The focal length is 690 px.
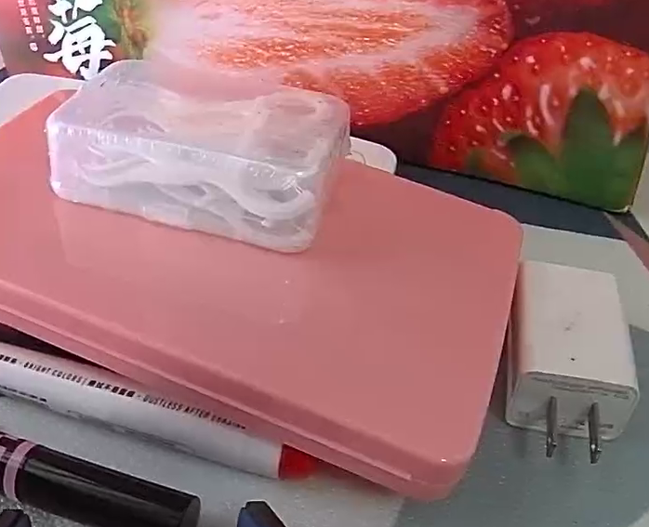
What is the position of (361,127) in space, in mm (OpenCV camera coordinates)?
(17, -57, 291)

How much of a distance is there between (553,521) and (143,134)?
0.503 feet

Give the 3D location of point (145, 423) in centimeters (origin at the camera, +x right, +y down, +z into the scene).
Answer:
(-4.7, 4.2, 17.5)

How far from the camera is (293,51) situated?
27.8cm

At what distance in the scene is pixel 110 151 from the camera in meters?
0.19

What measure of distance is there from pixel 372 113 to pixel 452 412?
0.16 meters

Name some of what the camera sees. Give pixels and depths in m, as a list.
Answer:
- pink case (214, 324): 0.171 m

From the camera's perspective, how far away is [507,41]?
0.25m

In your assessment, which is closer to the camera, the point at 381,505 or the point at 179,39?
the point at 381,505

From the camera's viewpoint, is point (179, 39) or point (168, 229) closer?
point (168, 229)

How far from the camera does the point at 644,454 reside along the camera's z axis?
0.613 ft

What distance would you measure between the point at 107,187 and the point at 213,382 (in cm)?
6.9

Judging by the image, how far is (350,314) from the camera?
0.18 metres

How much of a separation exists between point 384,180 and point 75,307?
0.11m

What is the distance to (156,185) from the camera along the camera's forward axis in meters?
0.19

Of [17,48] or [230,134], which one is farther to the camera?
[17,48]

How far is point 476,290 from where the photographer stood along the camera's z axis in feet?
0.64

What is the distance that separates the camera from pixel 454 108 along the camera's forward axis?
0.890ft
